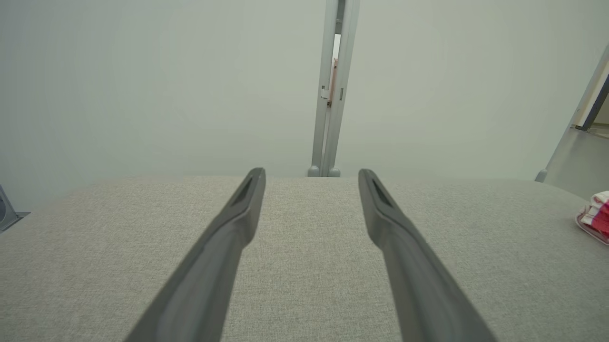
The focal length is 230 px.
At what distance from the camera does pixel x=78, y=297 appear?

approx. 20.4 centimeters

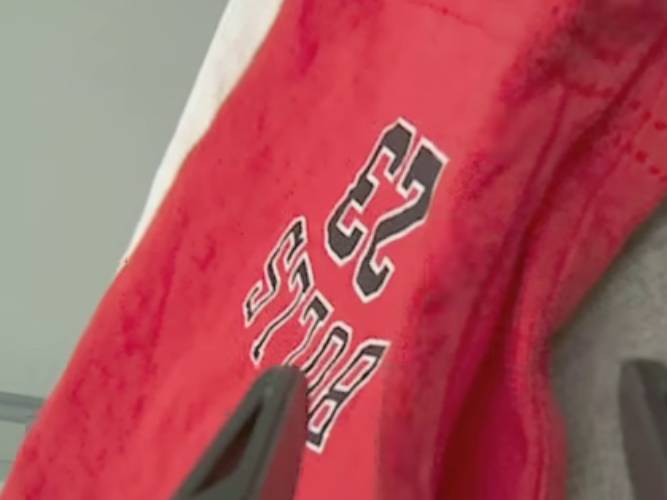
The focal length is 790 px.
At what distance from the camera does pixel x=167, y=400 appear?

approx. 20.9 centimeters

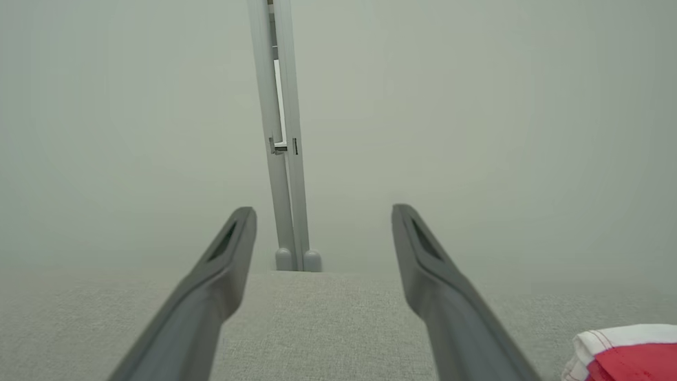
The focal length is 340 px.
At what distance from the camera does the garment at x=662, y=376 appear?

approx. 21.4 centimeters

